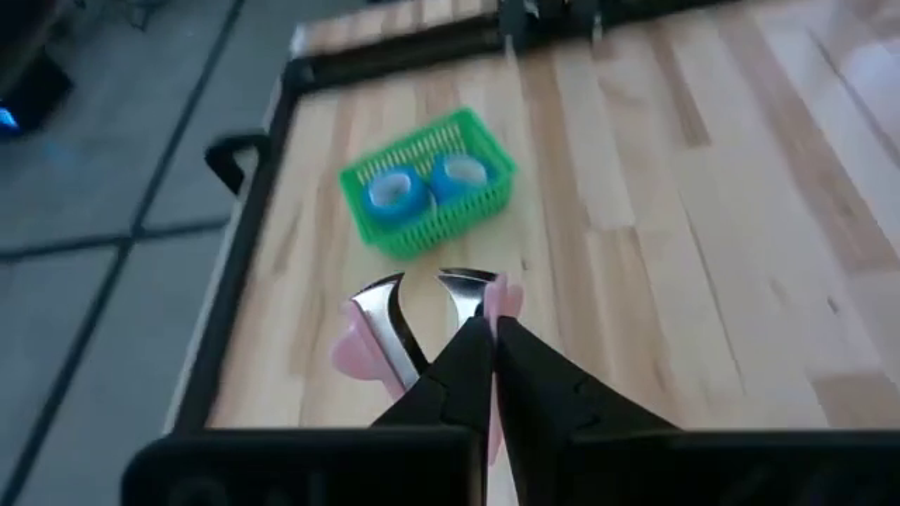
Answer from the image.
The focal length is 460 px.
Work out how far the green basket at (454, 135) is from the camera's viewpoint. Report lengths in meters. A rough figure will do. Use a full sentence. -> Looking through the camera, the green basket at (454, 135) is about 0.48 m away.
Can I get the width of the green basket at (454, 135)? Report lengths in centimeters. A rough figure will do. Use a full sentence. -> The estimated width of the green basket at (454, 135) is 15 cm.
